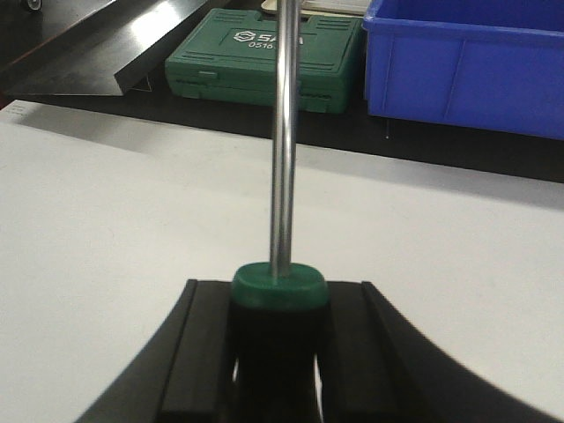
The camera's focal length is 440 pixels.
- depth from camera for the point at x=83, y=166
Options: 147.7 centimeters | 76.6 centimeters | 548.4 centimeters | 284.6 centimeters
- 76.6 centimeters
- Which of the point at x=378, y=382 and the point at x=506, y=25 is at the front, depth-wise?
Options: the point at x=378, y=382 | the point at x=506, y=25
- the point at x=378, y=382
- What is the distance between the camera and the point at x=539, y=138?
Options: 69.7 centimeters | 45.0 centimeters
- 69.7 centimeters
